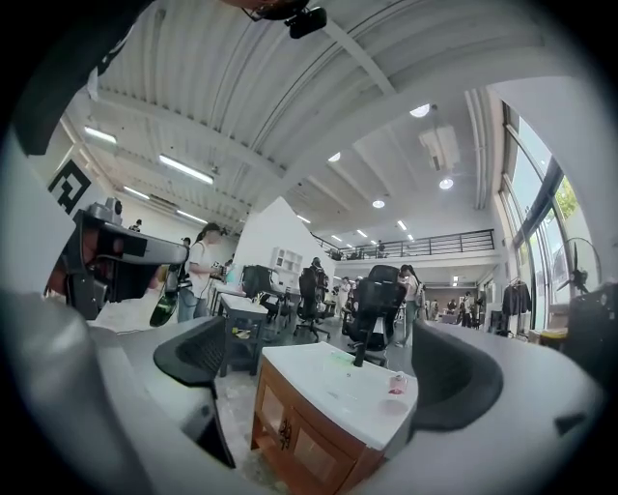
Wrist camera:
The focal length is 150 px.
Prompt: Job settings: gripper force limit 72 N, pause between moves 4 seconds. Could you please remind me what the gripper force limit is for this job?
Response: The gripper force limit for this job is 72 N.

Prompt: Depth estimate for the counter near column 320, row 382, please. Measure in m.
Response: 0.45m

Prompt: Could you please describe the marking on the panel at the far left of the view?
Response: It has a bold, blocky black-and-white pattern, like a square printed marker.

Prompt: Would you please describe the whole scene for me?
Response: This is a wide fisheye view of a bright, high-ceilinged room with a wooden cabinet with a white top in front. Behind it are black office chairs, desks and several people standing. An upper level with a railing runs along the back, and tall windows let in light on the right.

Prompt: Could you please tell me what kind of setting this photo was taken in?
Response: A large indoor workspace

